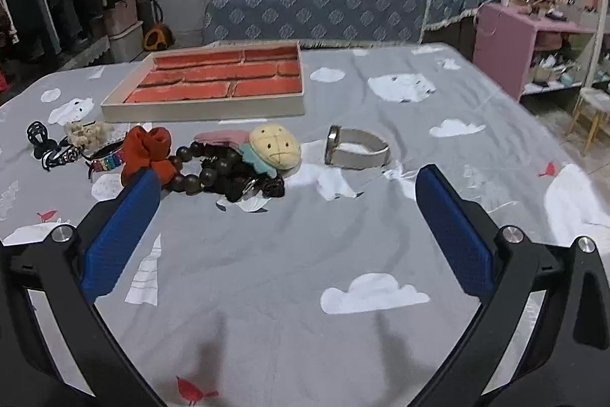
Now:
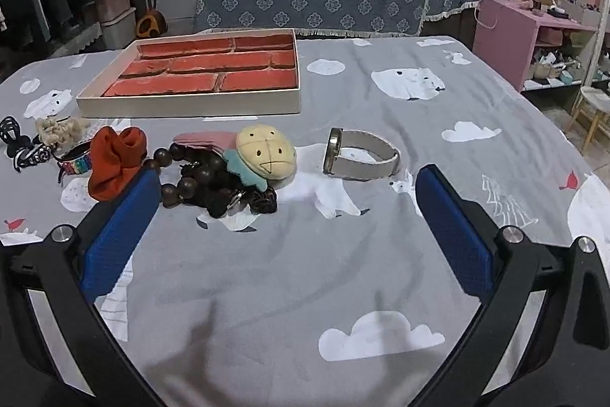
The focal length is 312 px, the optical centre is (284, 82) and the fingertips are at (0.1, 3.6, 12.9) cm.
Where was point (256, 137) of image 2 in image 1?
[266, 133]
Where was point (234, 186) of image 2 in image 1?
[248, 175]
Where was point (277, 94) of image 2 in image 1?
[283, 99]
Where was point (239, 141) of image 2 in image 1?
[252, 137]
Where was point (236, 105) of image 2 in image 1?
[248, 109]
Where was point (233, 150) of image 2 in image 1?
[247, 144]
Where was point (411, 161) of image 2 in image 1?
[402, 154]
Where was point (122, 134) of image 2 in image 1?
[151, 132]
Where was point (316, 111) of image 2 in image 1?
[319, 114]
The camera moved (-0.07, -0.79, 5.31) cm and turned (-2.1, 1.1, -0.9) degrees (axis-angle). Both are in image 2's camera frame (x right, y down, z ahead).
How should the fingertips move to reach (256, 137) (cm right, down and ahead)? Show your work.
Match in image 1: (266, 133)
Lens distortion: small
Without the rotation = (266, 133) rotated by (2.1, -1.1, 0.9) degrees = (259, 121)
Shift in y = 121 - 137 = -16 px
Pixels from centre = 121 - 82 = 39 px
Depth = (focal length * move down - pixels from centre * move ahead) / shift = (312 * (-0.79) - 39 * 5.31) / (-16) = (-246.48 - 207.09) / (-16) = -453.57 / (-16) = 28.3 cm
Right of the camera = (x - centre x) * depth / focal length = (256 - 284) * 28.3 / 312 = -2.5 cm
Down from the camera = (y - centre y) * depth / focal length = (137 - 82) * 28.3 / 312 = 5.0 cm
From the fingertips = (right, down, depth) - fingertips = (-2.5, 5.0, 28.3) - (0.1, 3.6, 12.9) = (-2.6, 1.4, 15.4) cm
Between the fingers? no
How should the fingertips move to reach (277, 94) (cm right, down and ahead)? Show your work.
Match in image 1: (283, 99)
Lens distortion: small
Without the rotation = (283, 99) rotated by (2.1, -1.1, 0.9) degrees = (277, 87)
Shift in y = 87 - 94 = -7 px, too small to triangulate
Depth by eye: about 38.1 cm
Right of the camera = (x - centre x) * depth / focal length = (277 - 284) * 38.1 / 312 = -0.9 cm
Down from the camera = (y - centre y) * depth / focal length = (94 - 82) * 38.1 / 312 = 1.5 cm
From the fingertips = (right, down, depth) - fingertips = (-0.9, 1.5, 38.1) - (0.1, 3.6, 12.9) = (-1.0, -2.1, 25.2) cm
Between the fingers? no
